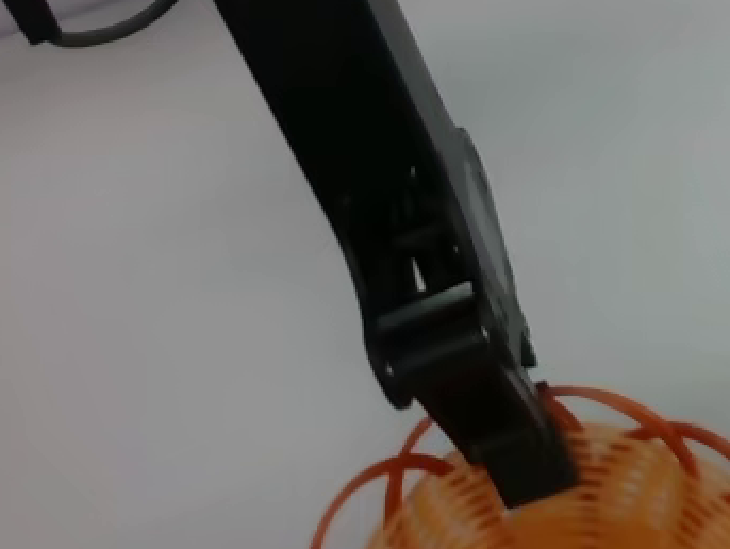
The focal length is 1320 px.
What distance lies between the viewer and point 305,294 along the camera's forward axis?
1.854ft

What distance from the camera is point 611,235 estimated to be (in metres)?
0.560

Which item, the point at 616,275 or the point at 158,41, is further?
the point at 158,41

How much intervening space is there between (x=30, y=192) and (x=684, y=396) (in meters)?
0.322

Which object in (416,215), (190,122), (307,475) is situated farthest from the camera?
(190,122)

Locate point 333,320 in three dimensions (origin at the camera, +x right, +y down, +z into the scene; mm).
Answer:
(-13, 19, 553)

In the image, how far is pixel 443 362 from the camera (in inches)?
9.85

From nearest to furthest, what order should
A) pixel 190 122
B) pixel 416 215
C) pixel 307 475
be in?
pixel 416 215 < pixel 307 475 < pixel 190 122

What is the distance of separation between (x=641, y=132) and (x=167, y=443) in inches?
10.03

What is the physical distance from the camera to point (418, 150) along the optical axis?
0.809ft

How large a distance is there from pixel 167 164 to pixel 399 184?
0.396 meters

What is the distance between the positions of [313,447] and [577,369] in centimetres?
10.6

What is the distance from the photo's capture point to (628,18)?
2.155 ft

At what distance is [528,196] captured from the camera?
58.2cm

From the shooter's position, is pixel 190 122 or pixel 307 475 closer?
pixel 307 475

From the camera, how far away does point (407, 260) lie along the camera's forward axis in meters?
0.259

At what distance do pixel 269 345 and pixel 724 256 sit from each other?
192 mm

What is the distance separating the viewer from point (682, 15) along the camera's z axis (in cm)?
65.2

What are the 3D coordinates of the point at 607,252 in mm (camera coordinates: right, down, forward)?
(102, -9, 554)

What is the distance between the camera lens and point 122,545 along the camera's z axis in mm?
493

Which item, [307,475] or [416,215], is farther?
[307,475]

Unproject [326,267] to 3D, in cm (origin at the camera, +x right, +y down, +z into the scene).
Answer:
(-1.7, -0.3, 57.7)

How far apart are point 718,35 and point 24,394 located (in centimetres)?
36.4
